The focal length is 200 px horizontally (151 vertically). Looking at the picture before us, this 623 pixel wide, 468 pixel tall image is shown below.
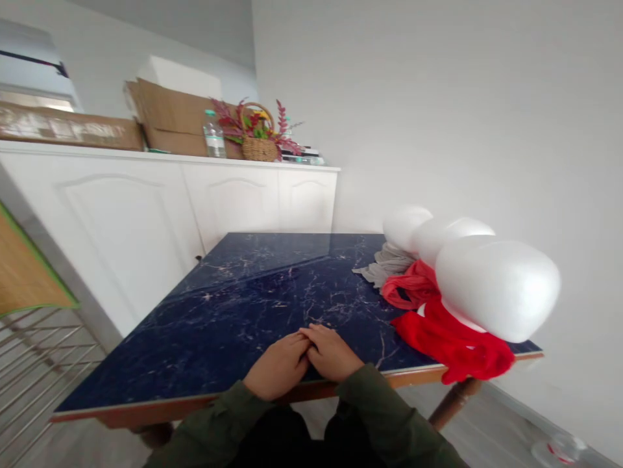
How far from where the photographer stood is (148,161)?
2.540 feet

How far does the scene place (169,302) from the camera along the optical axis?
1.691 ft

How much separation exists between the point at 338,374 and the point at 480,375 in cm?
28.5

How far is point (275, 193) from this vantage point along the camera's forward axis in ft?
3.583

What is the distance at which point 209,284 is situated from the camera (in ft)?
1.933

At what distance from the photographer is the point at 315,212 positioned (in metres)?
1.320

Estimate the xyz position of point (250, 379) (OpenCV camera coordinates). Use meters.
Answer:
(-0.088, 0.279, 0.296)

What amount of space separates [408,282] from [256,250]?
57.8cm

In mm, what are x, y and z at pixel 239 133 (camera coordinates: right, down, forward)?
(-300, -561, 929)

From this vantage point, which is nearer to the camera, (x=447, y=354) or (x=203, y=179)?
(x=447, y=354)

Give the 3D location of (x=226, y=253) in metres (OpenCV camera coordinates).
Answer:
(-0.314, 0.099, 0.801)

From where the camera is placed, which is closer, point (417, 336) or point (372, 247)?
point (417, 336)

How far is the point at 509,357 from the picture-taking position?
12.74 inches

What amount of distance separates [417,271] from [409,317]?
0.656ft

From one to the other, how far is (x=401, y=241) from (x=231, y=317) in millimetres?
534

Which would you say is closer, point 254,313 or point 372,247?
point 254,313

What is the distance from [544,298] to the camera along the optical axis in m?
0.254

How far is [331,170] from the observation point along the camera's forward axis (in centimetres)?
121.3

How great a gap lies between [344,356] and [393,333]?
0.163 meters

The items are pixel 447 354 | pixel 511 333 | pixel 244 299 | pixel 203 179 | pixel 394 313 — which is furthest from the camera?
pixel 203 179

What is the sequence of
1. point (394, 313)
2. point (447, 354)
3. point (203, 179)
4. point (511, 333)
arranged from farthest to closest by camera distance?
point (203, 179) → point (394, 313) → point (447, 354) → point (511, 333)

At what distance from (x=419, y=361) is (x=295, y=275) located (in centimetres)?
41.0

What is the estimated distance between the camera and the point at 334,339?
1.162 feet
